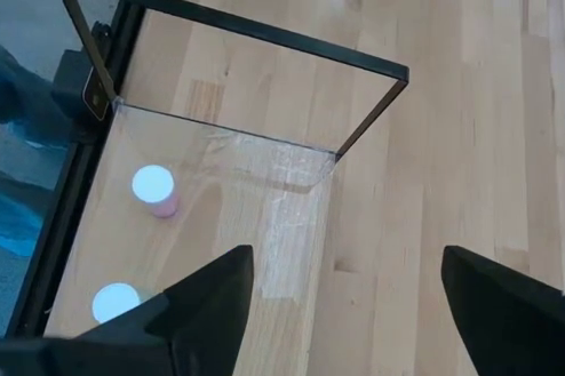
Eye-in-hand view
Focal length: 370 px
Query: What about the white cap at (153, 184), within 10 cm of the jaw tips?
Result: No.
